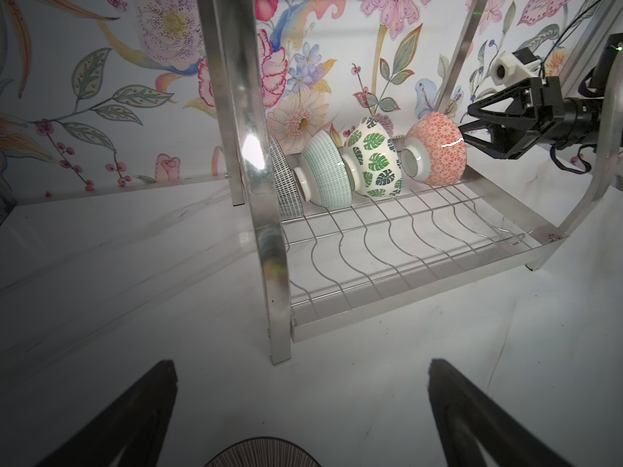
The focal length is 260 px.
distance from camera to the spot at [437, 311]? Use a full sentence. The spot at [437, 311] appears at a camera distance of 33.5 centimeters.
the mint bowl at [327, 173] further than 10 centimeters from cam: yes
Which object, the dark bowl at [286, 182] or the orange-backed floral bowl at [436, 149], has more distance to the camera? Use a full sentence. Of the dark bowl at [286, 182] and the orange-backed floral bowl at [436, 149], the more remote from the camera is the orange-backed floral bowl.
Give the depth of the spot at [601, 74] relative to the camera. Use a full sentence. From the look of it, the spot at [601, 74] is 34.4 centimeters from the camera.
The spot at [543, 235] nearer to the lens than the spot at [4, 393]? no
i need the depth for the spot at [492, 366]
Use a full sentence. The range from the camera to the spot at [492, 366] is 29.4 centimeters.
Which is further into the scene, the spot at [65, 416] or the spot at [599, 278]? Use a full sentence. Ranking the spot at [65, 416] and the spot at [599, 278] by depth, the farther comes out as the spot at [599, 278].
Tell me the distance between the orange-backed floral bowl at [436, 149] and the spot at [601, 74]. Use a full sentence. The Euclidean distance from the orange-backed floral bowl at [436, 149] to the spot at [601, 74] measures 20.6 centimeters.
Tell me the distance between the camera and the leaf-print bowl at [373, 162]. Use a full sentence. The distance from the camera to the leaf-print bowl at [373, 162] comes out to 36.0 centimeters.
